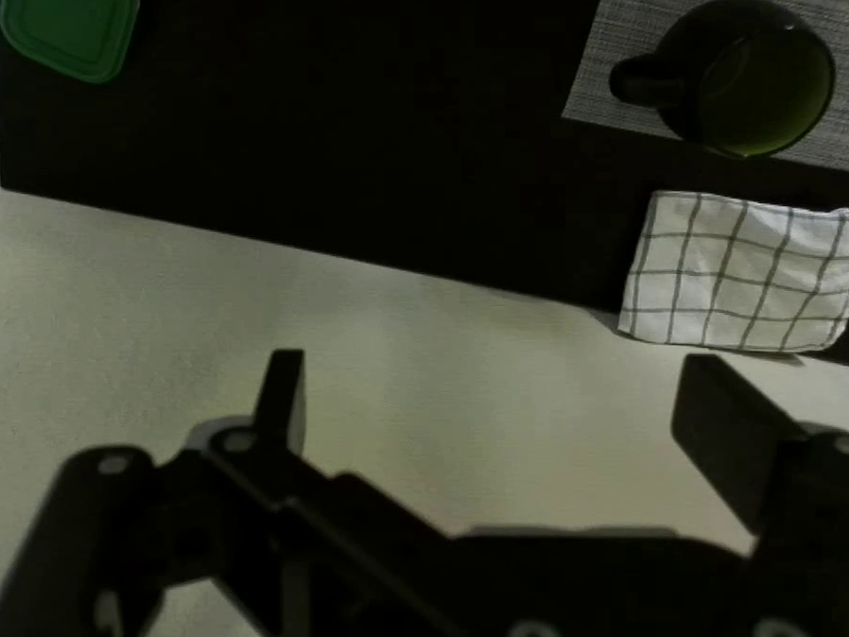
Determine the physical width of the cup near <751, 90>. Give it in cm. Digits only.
12.5

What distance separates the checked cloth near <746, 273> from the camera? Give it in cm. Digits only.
62.5

